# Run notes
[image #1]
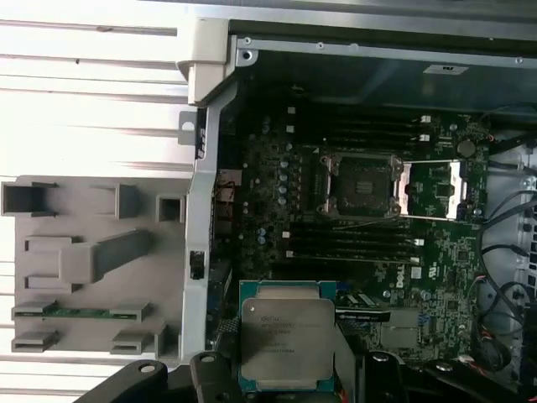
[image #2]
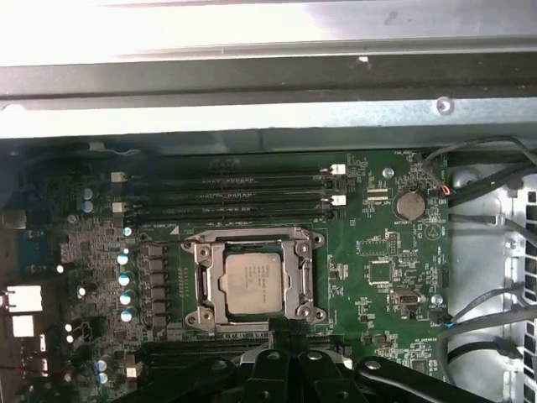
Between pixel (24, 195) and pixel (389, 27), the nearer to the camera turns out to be pixel (24, 195).
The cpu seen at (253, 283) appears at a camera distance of 23.8 cm.
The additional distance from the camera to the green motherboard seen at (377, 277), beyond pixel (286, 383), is 15.2 cm.
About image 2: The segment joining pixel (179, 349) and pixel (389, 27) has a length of 29.4 cm.
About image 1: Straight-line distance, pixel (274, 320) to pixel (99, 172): 33.3 cm.
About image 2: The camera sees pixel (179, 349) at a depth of 24.5 cm.
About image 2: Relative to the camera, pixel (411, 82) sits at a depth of 8.9 cm.
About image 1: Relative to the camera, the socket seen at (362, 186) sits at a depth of 37.8 cm.
